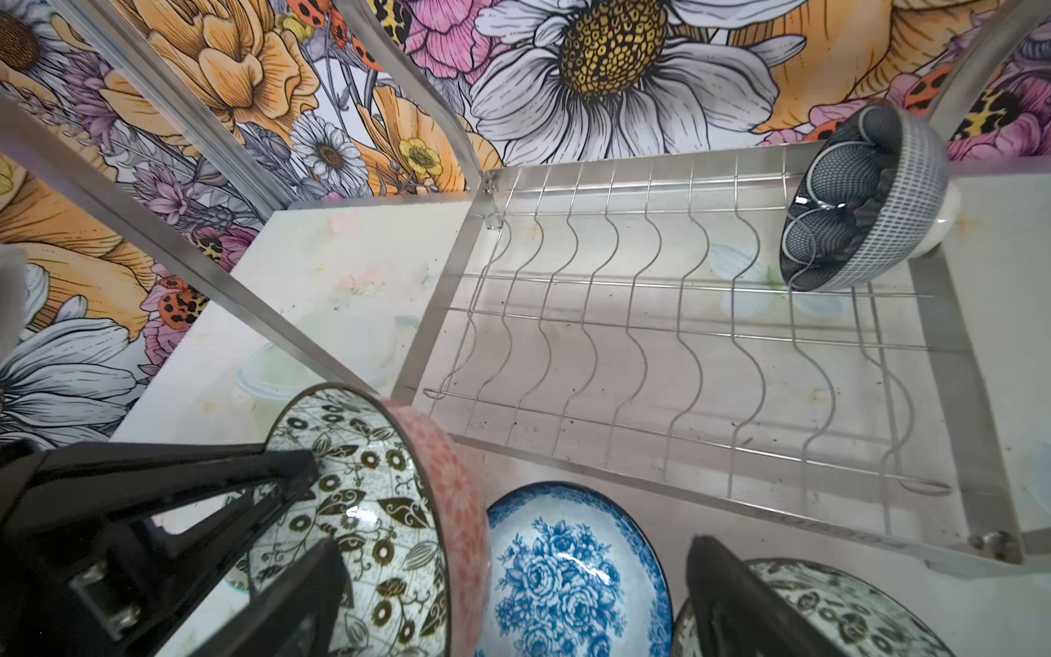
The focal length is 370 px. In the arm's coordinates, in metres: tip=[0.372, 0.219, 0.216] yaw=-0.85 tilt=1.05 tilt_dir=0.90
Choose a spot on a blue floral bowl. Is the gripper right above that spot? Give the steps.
Blue floral bowl: pixel (569, 575)
Spot straight below the gripper: (593, 578)
Gap right in the image ~ -0.016 m
Gap up in the image ~ 0.002 m
Image right, in the arm's axes = (cos(yaw), sin(yaw)) = (cos(-0.85), sin(-0.85)) = (0.660, -0.751)
Image up, in the arm's axes = (-sin(yaw), cos(yaw)) = (0.751, 0.660)
Move = gap right * image right + gap up * image up = -0.016 * (0.660, -0.751) + 0.002 * (0.751, 0.660) = (-0.009, 0.013) m
Target = tip + move = (0.372, 0.219) + (-0.009, 0.013) = (0.363, 0.232) m
Length of the move = sqrt((-0.009)**2 + 0.013**2) = 0.016 m
Lined up (within 0.02 m)? 0.016 < 0.02, so yes
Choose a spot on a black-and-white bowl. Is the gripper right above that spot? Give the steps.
Black-and-white bowl: pixel (824, 609)
Spot straight below the gripper: (593, 578)
Gap right in the image ~ 0.118 m
Gap up in the image ~ -0.016 m
Image right, in the arm's axes = (cos(yaw), sin(yaw)) = (cos(-0.85), sin(-0.85)) = (0.660, -0.751)
Image up, in the arm's axes = (-sin(yaw), cos(yaw)) = (0.751, 0.660)
Move = gap right * image right + gap up * image up = 0.118 * (0.660, -0.751) + (-0.016) * (0.751, 0.660) = (0.066, -0.099) m
Target = tip + move = (0.372, 0.219) + (0.066, -0.099) = (0.438, 0.120) m
Length of the move = sqrt(0.066**2 + (-0.099)**2) = 0.119 m
Lined up (within 0.02 m)? 0.119 >= 0.02, so no
